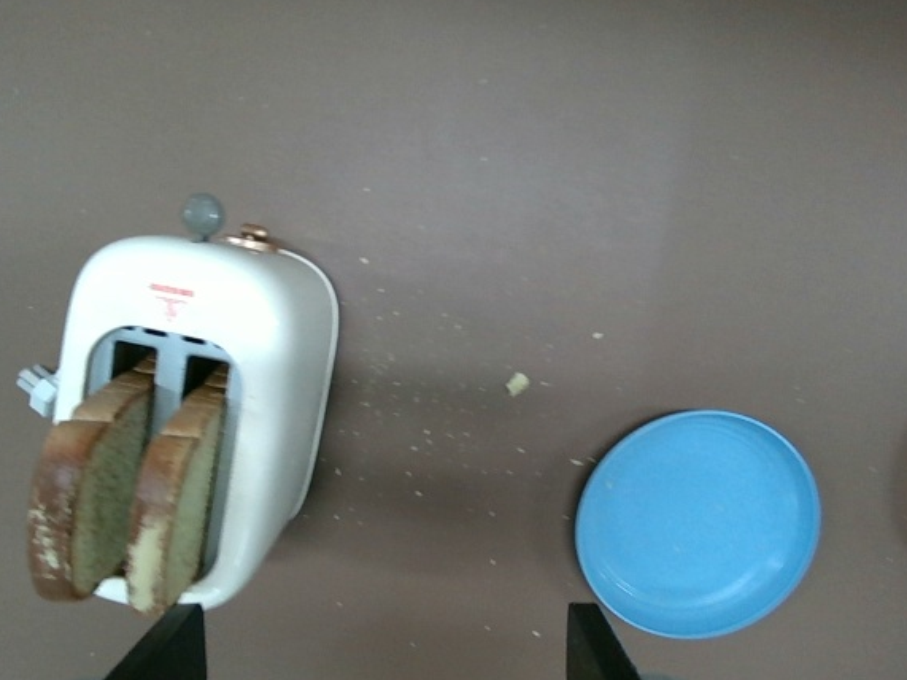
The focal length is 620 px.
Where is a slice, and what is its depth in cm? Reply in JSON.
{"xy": [88, 471], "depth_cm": 29.0}
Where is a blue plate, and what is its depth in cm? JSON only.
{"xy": [698, 518], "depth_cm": 52.0}
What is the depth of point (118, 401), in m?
0.318
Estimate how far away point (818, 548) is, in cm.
53.0
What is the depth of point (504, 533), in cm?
52.9
